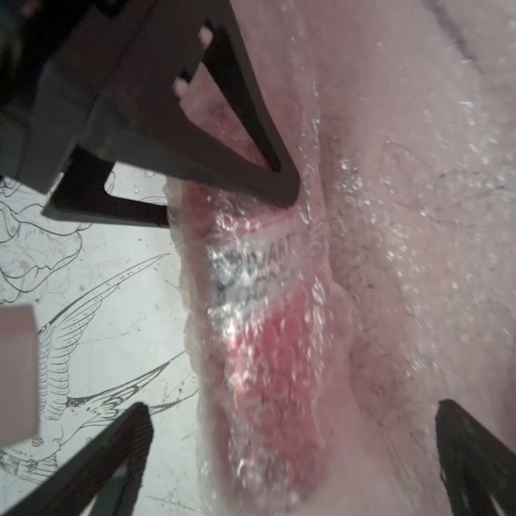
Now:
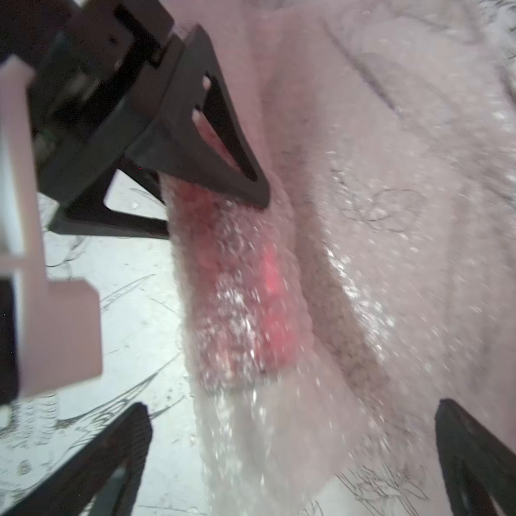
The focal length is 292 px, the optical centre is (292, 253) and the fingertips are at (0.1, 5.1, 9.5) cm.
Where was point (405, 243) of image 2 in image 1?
[473, 239]
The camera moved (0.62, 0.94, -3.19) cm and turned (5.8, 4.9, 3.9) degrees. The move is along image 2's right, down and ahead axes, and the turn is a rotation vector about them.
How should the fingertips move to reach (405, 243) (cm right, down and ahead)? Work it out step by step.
Match in image 1: (473, 239)
Lens distortion: small
Corrected for the turn = (473, 239) rotated by (-5.8, -4.9, -3.9) degrees = (440, 258)
Parallax in x = 440 - 405 = 35 px
Pixels from centre = 440 - 292 = 148 px
Depth = (focal length * move right - pixels from centre * move ahead) / parallax = (292 * 0.62 - 148 * (-3.19)) / 35 = (181.04 - (-472.12)) / 35 = 653.16 / 35 = 18.7 cm
Right of the camera = (x - centre x) * depth / focal length = (405 - 292) * 18.7 / 292 = 7.2 cm
Down from the camera = (y - centre y) * depth / focal length = (243 - 253) * 18.7 / 292 = -0.6 cm
Offset = (right, down, depth) - fingertips = (7.2, -0.6, 18.7) - (0.1, 5.1, 9.5) = (7.1, -5.7, 9.2) cm
Would the fingertips close on that exact spot? no
